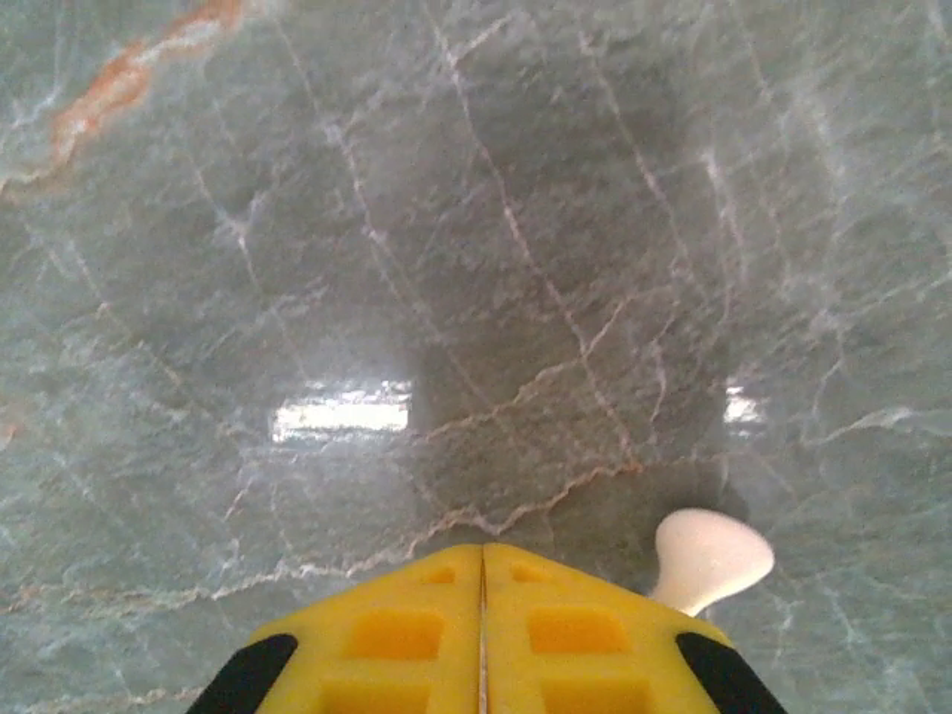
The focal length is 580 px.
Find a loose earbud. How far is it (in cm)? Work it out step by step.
Position in the image: (711, 557)
Edge pixels: (658, 560), (773, 566)
Span in the image = √((773 - 658)² + (566 - 560)²) = 115 px
Physical span ≈ 1.7 cm
Depth = focal length · physical span / span in the image = 580 · 1.7 / 115 = 8.6 cm
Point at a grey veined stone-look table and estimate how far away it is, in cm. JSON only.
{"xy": [446, 268], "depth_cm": 8.4}
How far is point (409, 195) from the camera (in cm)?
8.1
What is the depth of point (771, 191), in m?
0.075
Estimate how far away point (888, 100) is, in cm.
7.0
